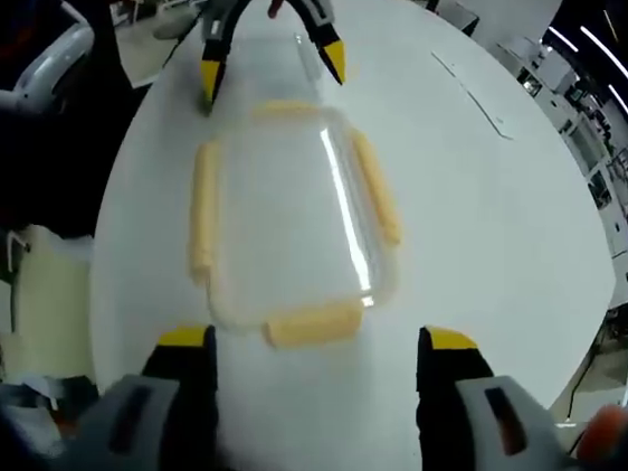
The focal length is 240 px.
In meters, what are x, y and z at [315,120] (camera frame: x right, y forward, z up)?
(0.002, 0.229, 0.122)

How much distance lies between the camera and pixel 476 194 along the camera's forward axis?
222mm

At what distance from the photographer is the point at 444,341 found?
8.6cm

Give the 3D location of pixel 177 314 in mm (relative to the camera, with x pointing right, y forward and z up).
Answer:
(-101, 145, -59)

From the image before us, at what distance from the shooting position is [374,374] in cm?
14.7

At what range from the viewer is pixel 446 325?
165mm

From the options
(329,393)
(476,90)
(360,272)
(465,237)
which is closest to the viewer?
(329,393)

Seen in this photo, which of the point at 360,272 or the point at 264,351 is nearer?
the point at 264,351

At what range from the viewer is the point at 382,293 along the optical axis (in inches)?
6.68

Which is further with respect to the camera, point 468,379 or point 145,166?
point 145,166

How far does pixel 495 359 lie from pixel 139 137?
452 mm

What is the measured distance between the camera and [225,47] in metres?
0.162

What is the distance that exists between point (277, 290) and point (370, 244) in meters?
0.080

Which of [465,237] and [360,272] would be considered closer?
[360,272]

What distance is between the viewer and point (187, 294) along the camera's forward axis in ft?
0.500

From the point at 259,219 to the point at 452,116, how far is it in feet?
1.027

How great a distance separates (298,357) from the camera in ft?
0.482

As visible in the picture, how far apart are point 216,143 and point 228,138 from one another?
0.014 m

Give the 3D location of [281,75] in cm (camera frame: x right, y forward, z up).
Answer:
(-4.4, 25.9, 21.3)

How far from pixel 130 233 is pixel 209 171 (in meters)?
0.093

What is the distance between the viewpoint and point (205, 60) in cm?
16.4

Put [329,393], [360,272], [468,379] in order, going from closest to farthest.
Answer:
[468,379], [329,393], [360,272]

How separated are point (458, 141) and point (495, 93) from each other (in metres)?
0.372
